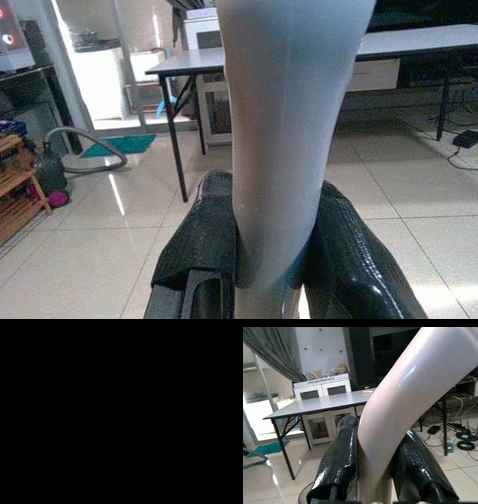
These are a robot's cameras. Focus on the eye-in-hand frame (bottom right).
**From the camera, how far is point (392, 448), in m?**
0.063

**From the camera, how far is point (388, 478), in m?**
0.075

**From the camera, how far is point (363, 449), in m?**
0.066

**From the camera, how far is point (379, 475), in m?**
0.070

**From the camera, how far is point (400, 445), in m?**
0.065

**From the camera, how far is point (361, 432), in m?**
0.067

